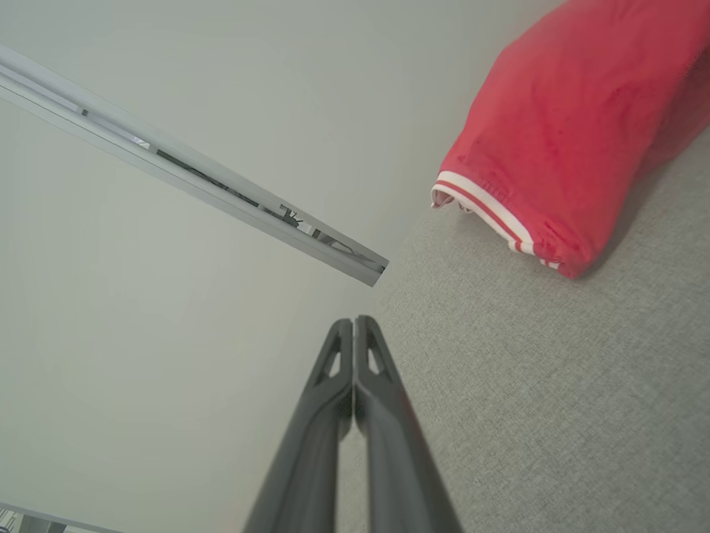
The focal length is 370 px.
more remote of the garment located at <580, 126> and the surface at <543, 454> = garment located at <580, 126>
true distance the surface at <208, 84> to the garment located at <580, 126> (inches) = 23.9
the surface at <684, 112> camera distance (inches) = 7.8
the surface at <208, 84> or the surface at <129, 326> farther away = surface at <129, 326>
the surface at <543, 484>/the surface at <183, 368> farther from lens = surface at <183, 368>
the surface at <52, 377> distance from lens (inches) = 30.3
